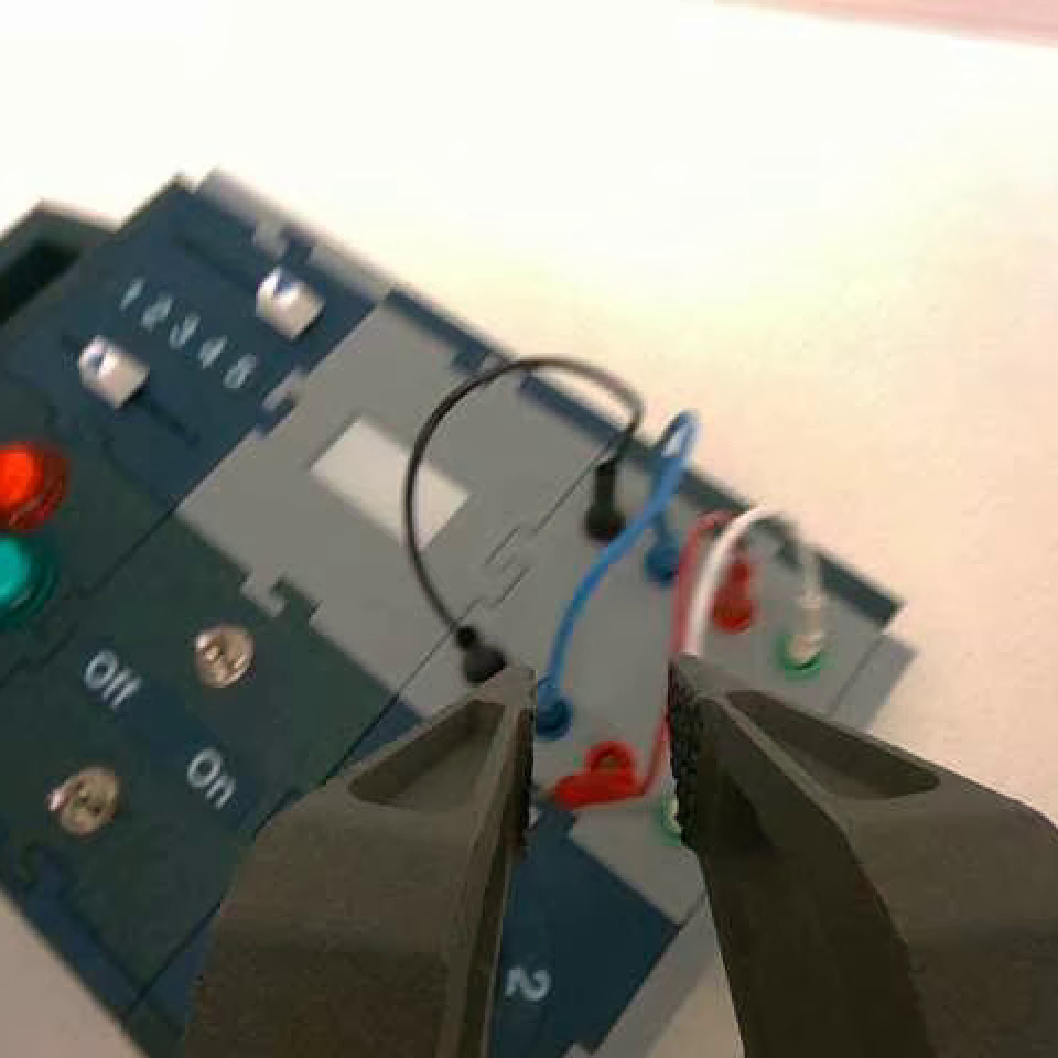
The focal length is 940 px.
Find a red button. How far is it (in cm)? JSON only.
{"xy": [20, 474], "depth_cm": 29.9}
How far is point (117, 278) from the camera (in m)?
0.340
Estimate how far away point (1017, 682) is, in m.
0.337
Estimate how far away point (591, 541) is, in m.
0.281
